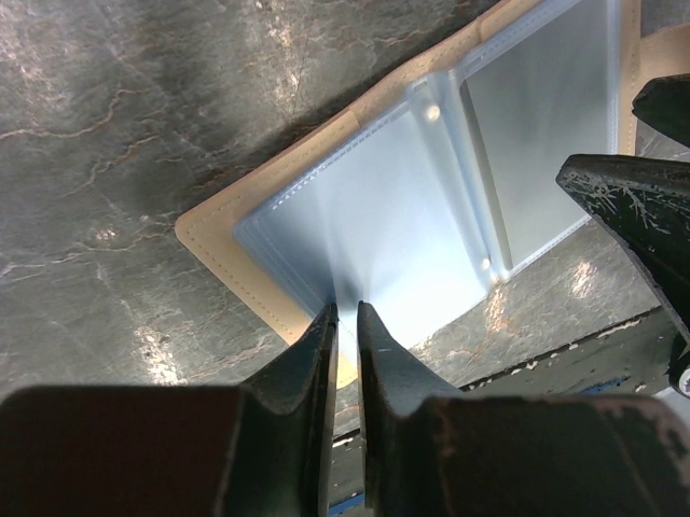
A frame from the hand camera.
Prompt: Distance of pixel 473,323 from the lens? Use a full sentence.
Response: The distance between the camera and pixel 473,323 comes out to 0.199 metres.

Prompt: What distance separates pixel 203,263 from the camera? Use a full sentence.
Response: In this image, the depth of pixel 203,263 is roughly 0.123 metres.

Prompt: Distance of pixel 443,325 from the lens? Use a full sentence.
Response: The depth of pixel 443,325 is 0.184 metres.

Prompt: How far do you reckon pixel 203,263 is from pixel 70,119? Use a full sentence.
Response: The 3D distance between pixel 203,263 and pixel 70,119 comes to 0.048 metres.

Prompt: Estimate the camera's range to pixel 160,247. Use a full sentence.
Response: In camera coordinates, pixel 160,247 has a depth of 0.118 metres.

